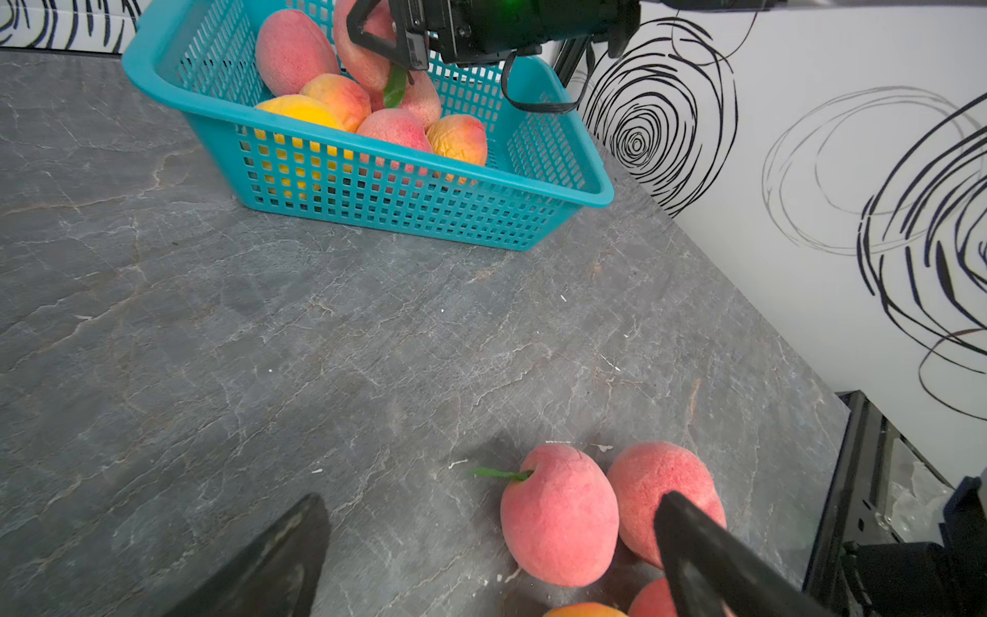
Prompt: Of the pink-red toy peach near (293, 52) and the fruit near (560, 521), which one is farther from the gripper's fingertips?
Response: the pink-red toy peach

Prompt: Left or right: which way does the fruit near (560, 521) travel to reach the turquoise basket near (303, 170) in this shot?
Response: left

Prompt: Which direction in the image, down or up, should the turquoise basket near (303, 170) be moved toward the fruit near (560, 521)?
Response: down

